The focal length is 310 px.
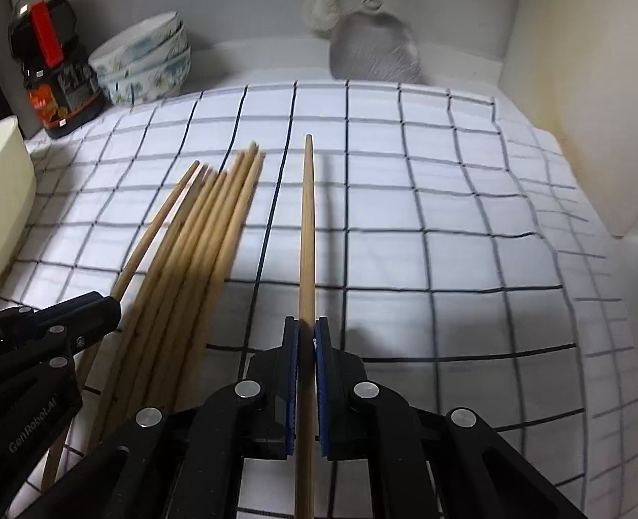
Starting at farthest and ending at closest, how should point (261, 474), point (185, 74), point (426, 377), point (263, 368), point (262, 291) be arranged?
point (185, 74)
point (262, 291)
point (426, 377)
point (261, 474)
point (263, 368)

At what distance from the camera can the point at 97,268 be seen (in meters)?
0.175

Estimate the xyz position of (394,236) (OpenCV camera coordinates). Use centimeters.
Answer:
(4.6, -1.3, 18.5)

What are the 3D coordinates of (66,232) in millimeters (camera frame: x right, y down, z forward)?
(-205, -22, 193)

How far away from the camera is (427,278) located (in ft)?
0.552

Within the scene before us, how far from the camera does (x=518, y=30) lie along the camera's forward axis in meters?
0.254

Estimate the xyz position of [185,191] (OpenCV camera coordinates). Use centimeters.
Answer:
(-9.9, -5.0, 21.3)

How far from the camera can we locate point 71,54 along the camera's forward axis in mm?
231

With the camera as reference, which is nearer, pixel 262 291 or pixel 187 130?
pixel 262 291

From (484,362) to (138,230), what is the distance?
0.231 metres

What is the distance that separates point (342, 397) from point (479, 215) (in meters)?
0.169

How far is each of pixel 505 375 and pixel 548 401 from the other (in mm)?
33

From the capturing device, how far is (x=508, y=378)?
13.3cm

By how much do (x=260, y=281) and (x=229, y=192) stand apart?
75 millimetres

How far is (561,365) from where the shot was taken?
13.0cm

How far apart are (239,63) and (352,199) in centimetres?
28.4

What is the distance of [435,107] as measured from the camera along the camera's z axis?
0.246 metres

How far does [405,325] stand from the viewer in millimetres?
154

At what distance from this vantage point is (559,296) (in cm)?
15.2

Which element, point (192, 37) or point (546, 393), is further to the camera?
point (192, 37)

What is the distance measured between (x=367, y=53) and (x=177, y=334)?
286mm

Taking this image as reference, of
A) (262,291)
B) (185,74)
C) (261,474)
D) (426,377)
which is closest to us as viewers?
(261,474)

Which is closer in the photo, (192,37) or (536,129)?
(536,129)
